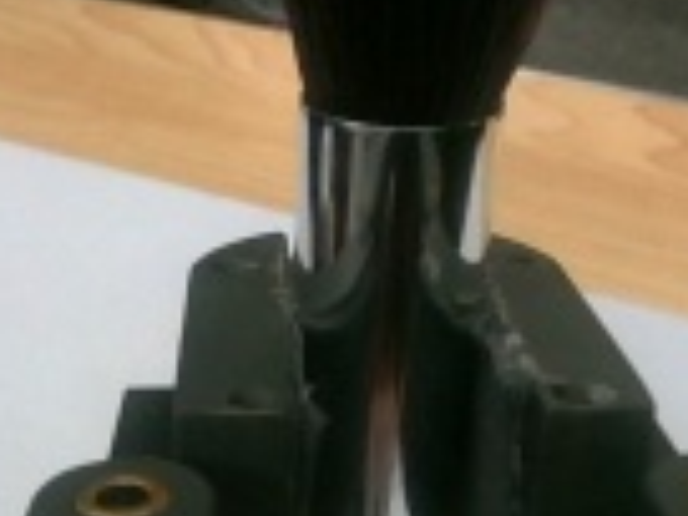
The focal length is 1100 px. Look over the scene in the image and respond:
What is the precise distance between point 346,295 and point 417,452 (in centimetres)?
1.6

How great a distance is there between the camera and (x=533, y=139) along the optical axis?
15.07 inches

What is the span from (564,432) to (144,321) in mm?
255

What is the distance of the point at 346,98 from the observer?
87 mm

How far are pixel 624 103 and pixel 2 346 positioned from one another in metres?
0.223

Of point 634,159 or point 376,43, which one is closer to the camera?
point 376,43

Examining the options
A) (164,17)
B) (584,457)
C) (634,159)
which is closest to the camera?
(584,457)

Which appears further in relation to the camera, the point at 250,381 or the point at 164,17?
the point at 164,17

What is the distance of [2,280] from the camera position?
13.55 inches

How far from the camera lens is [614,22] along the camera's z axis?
61.21 inches

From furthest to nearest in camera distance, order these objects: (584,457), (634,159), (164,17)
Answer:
(164,17) > (634,159) > (584,457)

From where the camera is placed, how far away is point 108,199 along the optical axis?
1.186 ft

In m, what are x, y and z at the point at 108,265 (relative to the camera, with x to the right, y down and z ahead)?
(-0.074, 0.003, 0.342)

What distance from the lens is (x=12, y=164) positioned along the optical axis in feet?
1.249

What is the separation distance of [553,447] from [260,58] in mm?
371

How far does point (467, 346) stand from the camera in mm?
94

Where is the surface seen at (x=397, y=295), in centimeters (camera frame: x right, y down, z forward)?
(0.4, 0.3, 9.2)

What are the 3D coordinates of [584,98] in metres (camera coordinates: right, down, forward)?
(0.083, -0.054, 0.392)

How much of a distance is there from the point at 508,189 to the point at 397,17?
0.291m

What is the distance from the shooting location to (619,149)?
373mm

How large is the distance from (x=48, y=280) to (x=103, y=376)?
46mm

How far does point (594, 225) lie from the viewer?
1.155 feet
